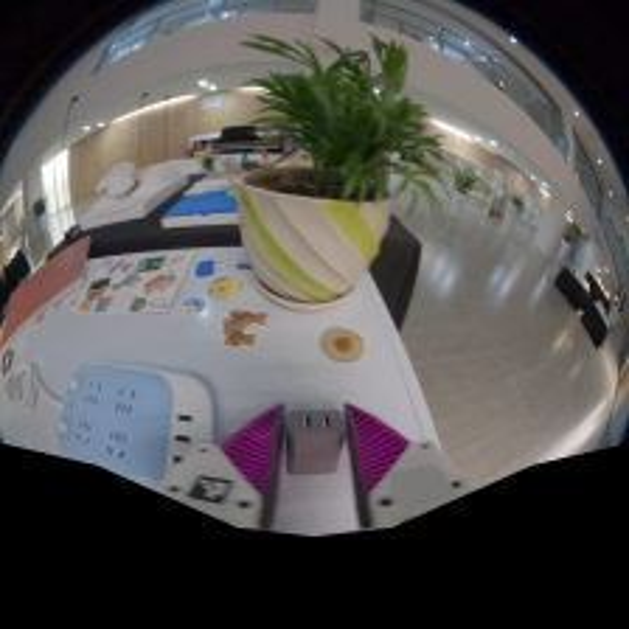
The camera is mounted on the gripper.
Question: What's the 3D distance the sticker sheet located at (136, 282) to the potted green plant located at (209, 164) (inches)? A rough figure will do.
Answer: Approx. 33 inches

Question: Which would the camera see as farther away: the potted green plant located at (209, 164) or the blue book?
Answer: The potted green plant

